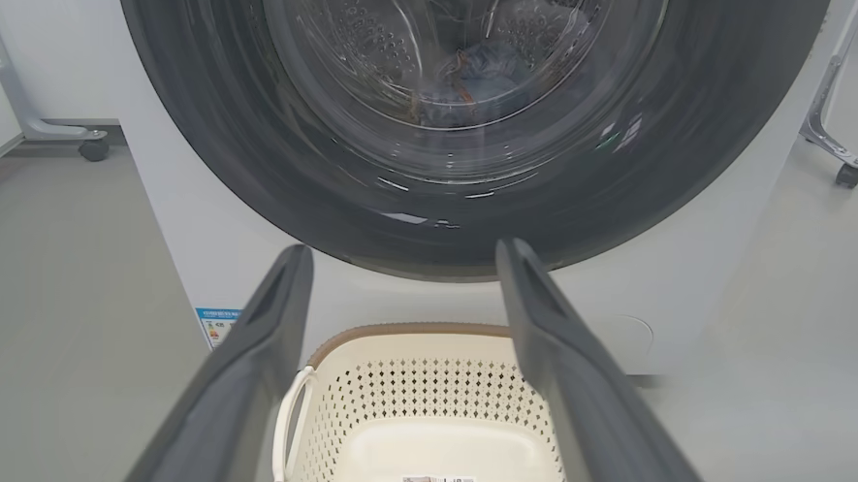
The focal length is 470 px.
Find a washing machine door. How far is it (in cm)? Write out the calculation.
Location: (181, 71)
Edges: (139, 55), (807, 55)
Span in pixels = 807 - 139 = 668 px
True span ≈ 48.8 cm
Depth = focal length × true span / span in pixels = 470 × 48.8 / 668 = 34.3 cm
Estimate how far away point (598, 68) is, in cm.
39.6
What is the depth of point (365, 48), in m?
0.418
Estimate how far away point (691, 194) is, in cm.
38.4
